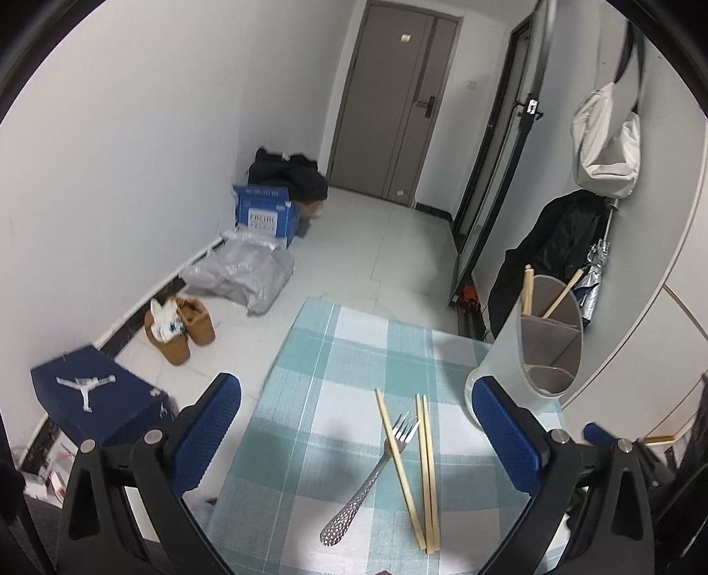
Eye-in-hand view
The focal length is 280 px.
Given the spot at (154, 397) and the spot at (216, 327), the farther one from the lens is the spot at (216, 327).
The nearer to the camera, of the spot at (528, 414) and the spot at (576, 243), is the spot at (528, 414).
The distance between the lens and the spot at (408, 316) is 113.8 centimeters.
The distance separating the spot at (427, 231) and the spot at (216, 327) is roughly 167.6 centimeters.
